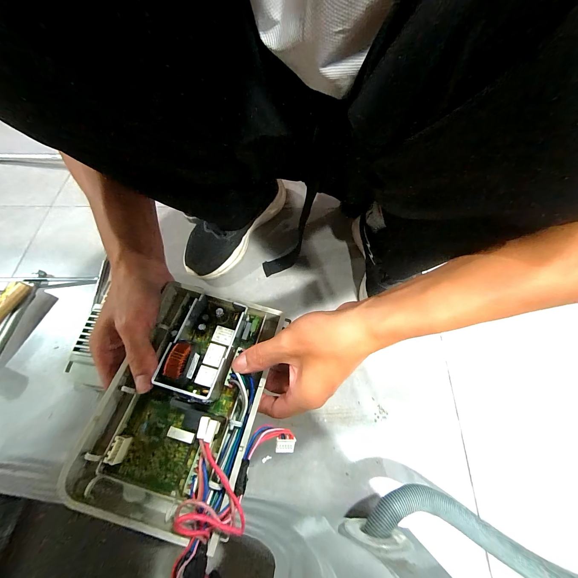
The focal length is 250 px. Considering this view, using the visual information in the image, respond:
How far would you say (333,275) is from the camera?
46.7 centimetres

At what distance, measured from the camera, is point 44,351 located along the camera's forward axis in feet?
1.38

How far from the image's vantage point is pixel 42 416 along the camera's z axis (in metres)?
0.38

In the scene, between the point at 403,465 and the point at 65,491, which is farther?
the point at 403,465

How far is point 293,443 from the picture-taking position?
0.713 feet

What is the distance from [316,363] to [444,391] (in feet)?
1.01

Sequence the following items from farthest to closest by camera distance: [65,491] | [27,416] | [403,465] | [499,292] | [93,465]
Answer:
[27,416] > [403,465] > [93,465] > [65,491] > [499,292]

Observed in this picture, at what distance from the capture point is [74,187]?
576 mm

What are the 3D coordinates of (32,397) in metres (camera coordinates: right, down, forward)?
(-0.403, 0.171, 0.393)

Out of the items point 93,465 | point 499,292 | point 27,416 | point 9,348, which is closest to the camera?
point 499,292

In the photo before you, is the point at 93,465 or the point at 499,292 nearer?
the point at 499,292

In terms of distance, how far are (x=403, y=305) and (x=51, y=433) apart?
0.52 meters

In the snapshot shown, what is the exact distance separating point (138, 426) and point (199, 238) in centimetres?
32.7

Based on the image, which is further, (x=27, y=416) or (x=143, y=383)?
(x=27, y=416)

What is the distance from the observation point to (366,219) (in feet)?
1.31

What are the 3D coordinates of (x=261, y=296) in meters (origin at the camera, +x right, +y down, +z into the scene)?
(-0.049, 0.014, 0.455)

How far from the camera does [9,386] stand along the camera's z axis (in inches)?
15.79

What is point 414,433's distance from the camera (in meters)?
0.35

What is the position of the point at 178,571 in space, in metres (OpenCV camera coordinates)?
(-0.073, 0.187, 0.165)

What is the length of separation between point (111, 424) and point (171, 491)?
7.6cm

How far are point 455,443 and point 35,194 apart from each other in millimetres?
952

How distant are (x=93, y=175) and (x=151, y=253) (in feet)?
0.30

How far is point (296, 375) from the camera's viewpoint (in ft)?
0.64
